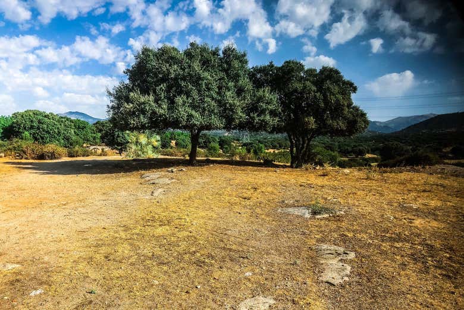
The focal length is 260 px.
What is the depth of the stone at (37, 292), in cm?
352.7
